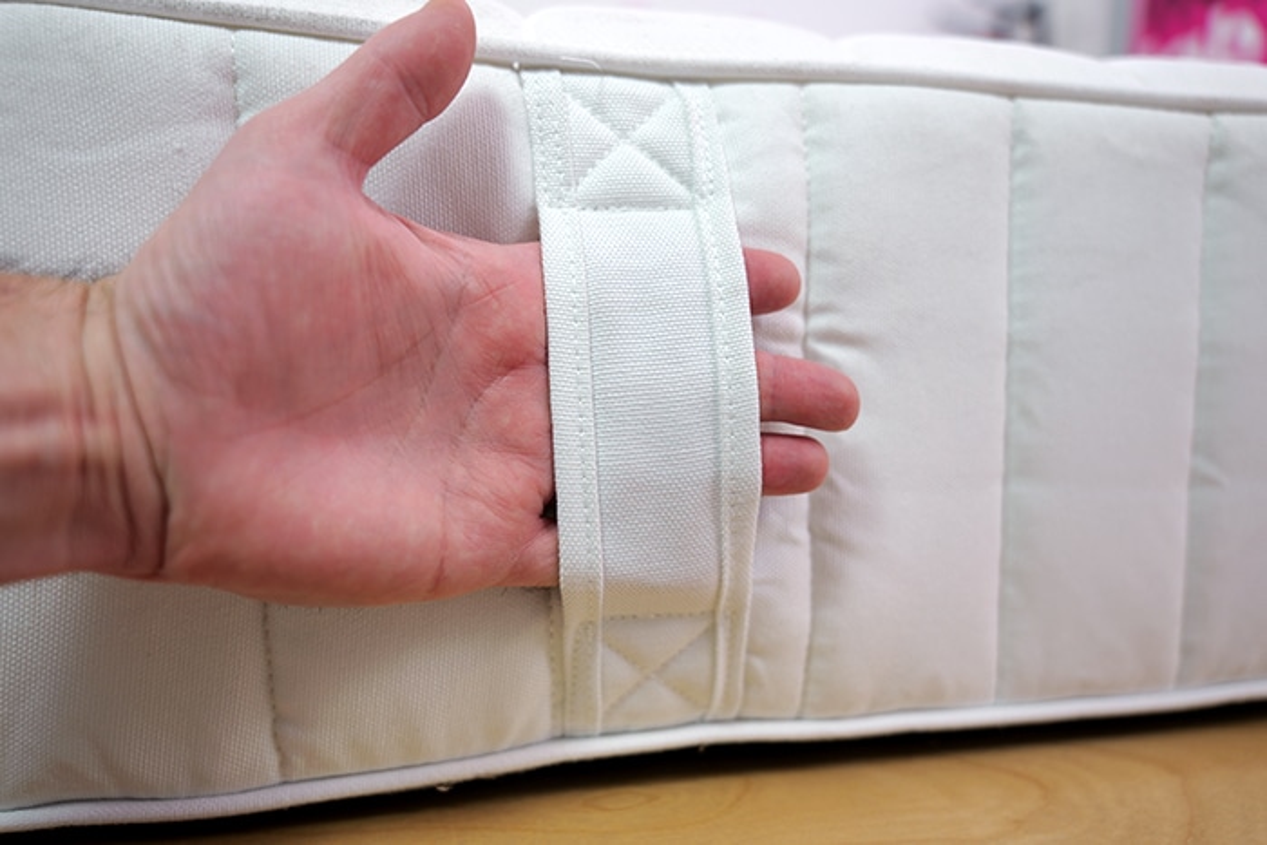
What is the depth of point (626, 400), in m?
0.198
